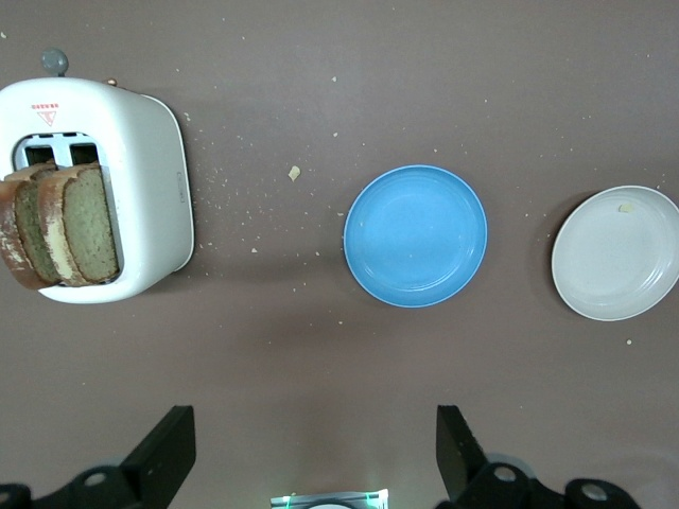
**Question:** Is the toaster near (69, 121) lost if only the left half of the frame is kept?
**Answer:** no

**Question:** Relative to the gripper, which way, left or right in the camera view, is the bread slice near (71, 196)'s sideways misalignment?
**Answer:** left

